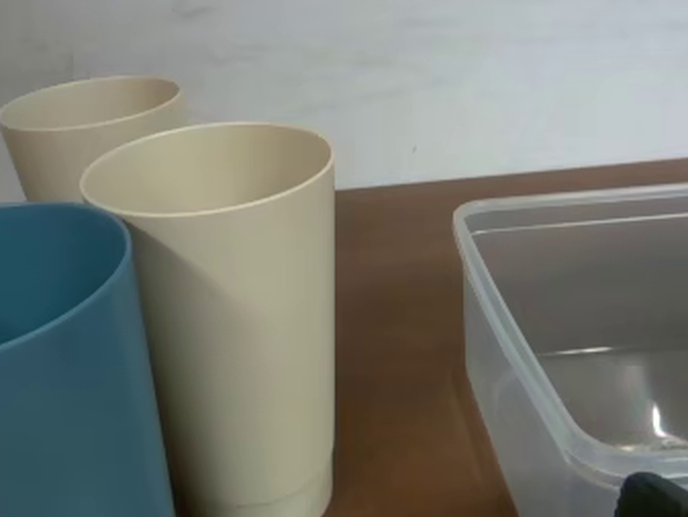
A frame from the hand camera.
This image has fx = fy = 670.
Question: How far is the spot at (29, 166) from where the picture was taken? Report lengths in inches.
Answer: About 12.0 inches.

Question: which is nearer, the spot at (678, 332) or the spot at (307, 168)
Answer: I'd say the spot at (307, 168).

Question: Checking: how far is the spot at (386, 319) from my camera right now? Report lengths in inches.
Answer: Roughly 17.4 inches from the viewpoint.

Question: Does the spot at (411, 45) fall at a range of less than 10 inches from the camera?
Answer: No.

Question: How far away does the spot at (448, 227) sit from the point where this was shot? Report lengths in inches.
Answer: It's 21.9 inches away.

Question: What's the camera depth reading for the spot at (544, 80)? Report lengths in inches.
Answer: Roughly 24.8 inches from the viewpoint.

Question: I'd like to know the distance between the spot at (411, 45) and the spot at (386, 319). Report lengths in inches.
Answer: Close to 11.1 inches.

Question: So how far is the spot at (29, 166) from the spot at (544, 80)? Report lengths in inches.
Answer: 18.9 inches or so.

